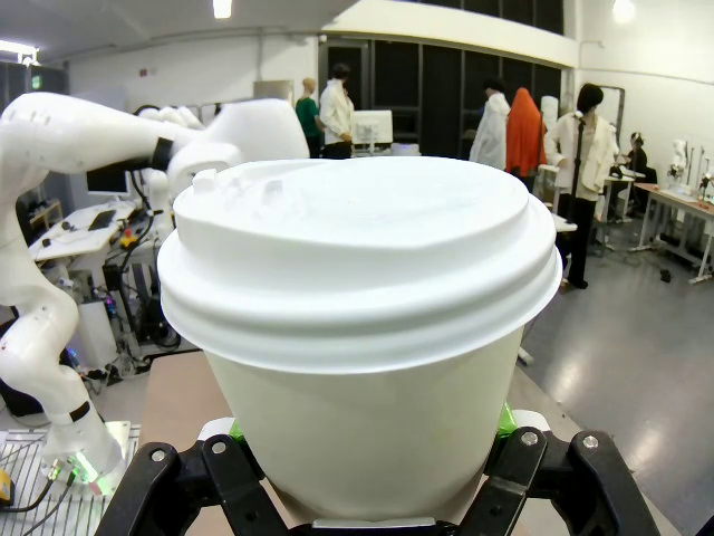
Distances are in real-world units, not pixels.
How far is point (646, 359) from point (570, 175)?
4.977 ft

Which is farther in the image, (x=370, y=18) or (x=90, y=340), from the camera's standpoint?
(x=370, y=18)

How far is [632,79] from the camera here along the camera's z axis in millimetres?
5316

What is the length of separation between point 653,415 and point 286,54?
6250 millimetres

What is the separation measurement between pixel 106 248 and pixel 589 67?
27.133ft

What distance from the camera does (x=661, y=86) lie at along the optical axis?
474.3 cm

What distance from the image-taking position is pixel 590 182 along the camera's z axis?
278.1 cm

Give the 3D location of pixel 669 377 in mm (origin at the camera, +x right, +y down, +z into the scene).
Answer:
(2036, 662, 2029)

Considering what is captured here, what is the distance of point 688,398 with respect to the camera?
5.997 feet

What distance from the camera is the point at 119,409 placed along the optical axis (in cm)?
196.0

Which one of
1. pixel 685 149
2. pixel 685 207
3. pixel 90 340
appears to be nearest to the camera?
pixel 90 340

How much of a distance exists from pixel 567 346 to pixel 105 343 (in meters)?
2.972

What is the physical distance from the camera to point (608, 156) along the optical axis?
2.719 metres

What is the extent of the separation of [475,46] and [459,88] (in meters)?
0.845

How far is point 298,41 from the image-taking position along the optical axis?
5.495 metres

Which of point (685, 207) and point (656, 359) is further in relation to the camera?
point (685, 207)

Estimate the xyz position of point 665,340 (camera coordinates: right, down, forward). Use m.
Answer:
(2.330, 0.481, 2.421)

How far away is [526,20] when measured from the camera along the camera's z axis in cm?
592.4

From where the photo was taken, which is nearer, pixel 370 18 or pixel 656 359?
pixel 656 359

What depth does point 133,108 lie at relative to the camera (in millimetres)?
5054

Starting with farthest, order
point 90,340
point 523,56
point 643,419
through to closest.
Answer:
point 523,56
point 90,340
point 643,419

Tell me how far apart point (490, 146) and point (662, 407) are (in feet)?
8.375

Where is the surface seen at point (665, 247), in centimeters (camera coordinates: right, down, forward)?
(381.4, -35.9, 400.2)
